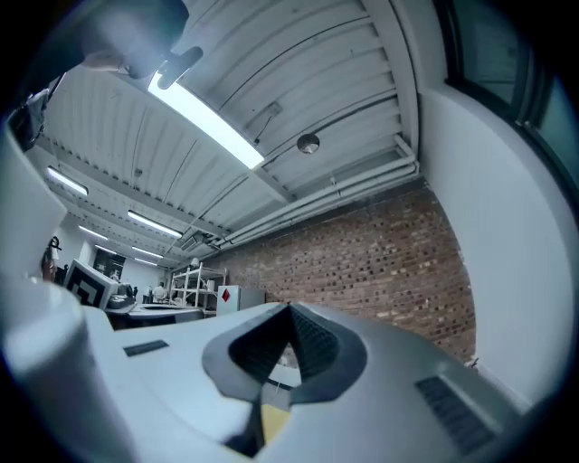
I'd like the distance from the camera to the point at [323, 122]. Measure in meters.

1.132

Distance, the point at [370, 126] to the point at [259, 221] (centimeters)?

191.7

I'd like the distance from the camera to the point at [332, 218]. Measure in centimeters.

185.7

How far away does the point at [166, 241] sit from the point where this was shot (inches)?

122.1

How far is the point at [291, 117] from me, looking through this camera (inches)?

42.6

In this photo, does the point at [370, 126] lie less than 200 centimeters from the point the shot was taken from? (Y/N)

Y

